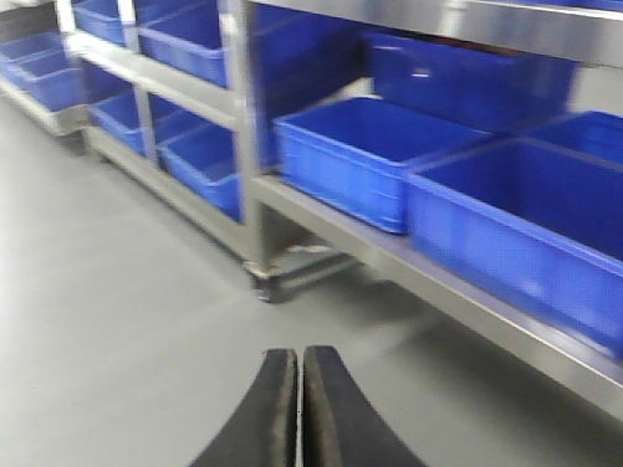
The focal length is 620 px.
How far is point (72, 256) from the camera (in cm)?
203.0
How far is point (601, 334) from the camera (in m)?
0.935
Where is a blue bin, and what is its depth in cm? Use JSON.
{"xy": [351, 152], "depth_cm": 131.9}
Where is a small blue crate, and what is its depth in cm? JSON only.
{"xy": [489, 91], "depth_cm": 138.0}
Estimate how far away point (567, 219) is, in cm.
129.0
